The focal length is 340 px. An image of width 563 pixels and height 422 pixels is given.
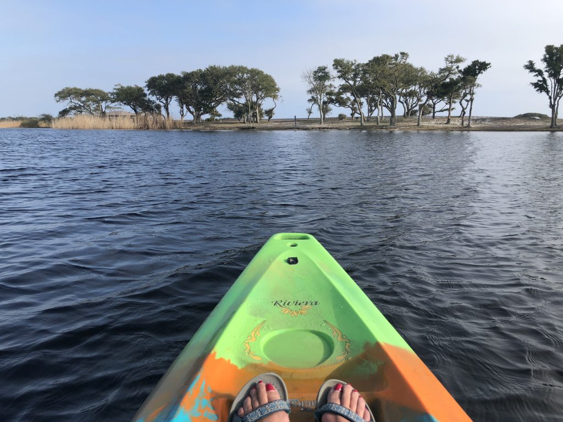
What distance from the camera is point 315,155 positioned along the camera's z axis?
21.4 m

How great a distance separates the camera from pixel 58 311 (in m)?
3.79

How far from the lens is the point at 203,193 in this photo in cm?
1030

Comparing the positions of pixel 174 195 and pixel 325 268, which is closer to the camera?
pixel 325 268

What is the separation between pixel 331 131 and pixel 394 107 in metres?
10.8

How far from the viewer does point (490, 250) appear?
568cm

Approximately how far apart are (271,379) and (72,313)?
111 inches

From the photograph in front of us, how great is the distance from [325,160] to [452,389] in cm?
1670

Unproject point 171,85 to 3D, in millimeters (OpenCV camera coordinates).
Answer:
(-21791, -24835, 67125)

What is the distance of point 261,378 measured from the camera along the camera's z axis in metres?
2.10

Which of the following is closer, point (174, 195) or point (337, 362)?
point (337, 362)

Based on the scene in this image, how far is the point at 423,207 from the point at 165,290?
22.0 feet

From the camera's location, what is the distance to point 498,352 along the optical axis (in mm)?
3197

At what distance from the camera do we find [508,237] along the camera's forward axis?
6301 mm

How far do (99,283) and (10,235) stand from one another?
315 cm

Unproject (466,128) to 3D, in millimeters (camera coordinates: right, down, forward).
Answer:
(26680, -11933, 48969)

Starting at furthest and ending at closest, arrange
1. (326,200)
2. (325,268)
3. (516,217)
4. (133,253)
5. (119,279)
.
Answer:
(326,200) > (516,217) > (133,253) > (119,279) > (325,268)

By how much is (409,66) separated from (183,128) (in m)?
41.6

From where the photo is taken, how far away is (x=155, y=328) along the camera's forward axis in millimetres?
3518

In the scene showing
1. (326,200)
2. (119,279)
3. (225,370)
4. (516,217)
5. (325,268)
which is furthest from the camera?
(326,200)

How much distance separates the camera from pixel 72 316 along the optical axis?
146 inches

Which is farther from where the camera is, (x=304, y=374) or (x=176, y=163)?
(x=176, y=163)

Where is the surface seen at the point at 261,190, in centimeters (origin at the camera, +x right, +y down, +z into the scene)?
(-65, -65, 1095)
